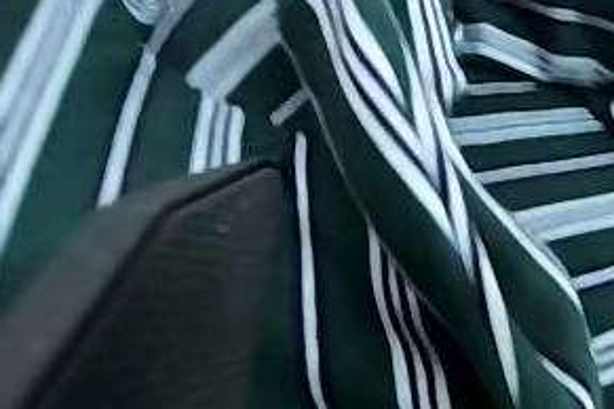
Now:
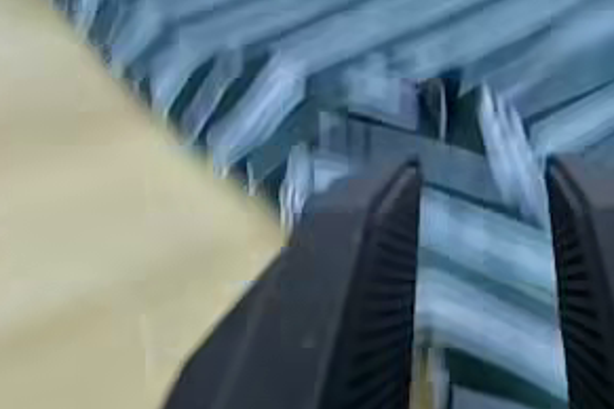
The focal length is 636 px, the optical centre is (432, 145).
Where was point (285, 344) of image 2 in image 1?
on the gripper
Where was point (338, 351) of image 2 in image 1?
on the gripper
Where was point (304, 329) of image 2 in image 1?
on the gripper
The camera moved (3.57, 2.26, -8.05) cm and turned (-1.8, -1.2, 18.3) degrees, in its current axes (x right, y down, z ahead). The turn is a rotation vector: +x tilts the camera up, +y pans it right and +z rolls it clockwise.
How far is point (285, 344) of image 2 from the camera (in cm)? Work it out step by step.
Match in image 1: it moves with the camera, so can't triangulate
Depth ≈ 5.9 cm
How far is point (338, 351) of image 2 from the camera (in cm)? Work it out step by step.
Match in image 1: it moves with the camera, so can't triangulate
Depth ≈ 5.9 cm
